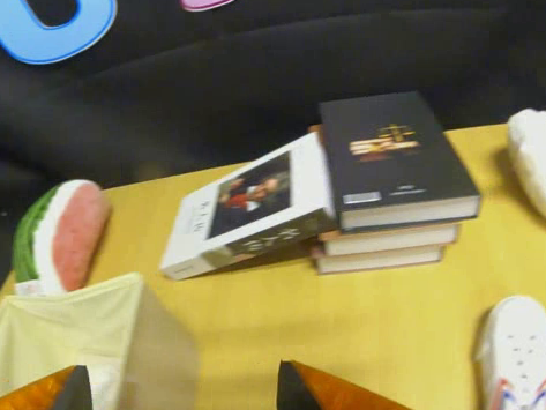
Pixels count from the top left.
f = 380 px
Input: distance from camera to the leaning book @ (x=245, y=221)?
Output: 49.2 cm
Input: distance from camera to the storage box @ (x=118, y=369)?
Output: 25.5 cm
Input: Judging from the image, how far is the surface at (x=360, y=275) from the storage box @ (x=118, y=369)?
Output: 33.1 cm
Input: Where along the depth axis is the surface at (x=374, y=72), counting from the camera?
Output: 73.8 cm
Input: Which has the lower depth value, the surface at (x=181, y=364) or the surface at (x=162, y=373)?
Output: the surface at (x=162, y=373)
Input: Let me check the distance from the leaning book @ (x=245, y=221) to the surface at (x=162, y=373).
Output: 24.5 cm
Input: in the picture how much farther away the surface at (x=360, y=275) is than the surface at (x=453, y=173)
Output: 6.5 cm
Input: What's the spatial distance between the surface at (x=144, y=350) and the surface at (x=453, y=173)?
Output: 39.8 cm
